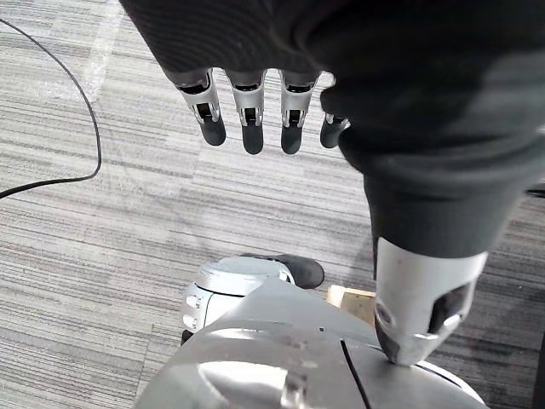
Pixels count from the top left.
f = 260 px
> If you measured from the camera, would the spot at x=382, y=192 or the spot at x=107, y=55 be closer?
spot at x=382, y=192
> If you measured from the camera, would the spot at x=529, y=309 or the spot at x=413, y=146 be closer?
spot at x=413, y=146
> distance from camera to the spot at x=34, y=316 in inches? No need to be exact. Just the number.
22
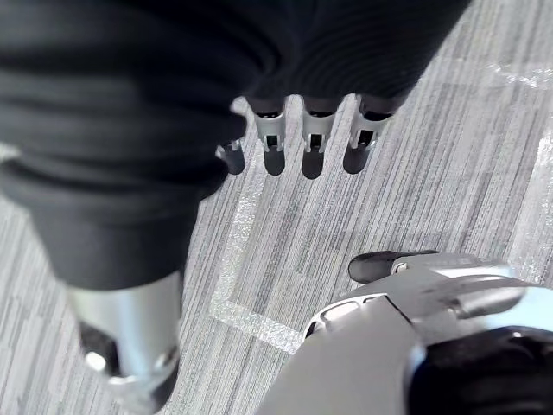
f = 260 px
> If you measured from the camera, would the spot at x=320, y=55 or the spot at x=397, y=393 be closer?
spot at x=320, y=55
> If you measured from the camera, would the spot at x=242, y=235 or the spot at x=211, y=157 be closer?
spot at x=211, y=157
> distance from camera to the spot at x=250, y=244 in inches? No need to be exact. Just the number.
26
